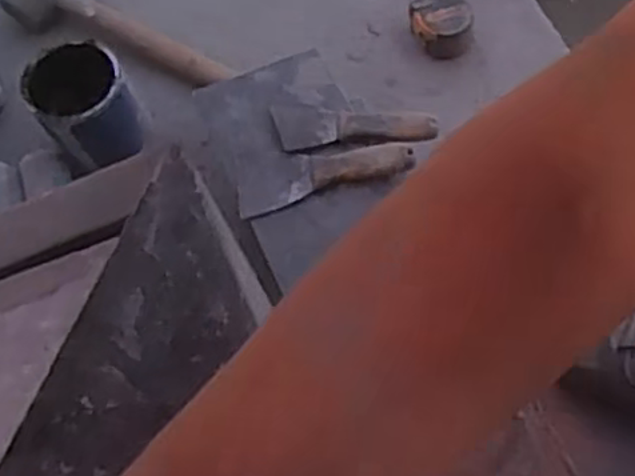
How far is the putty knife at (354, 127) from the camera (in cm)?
84.3
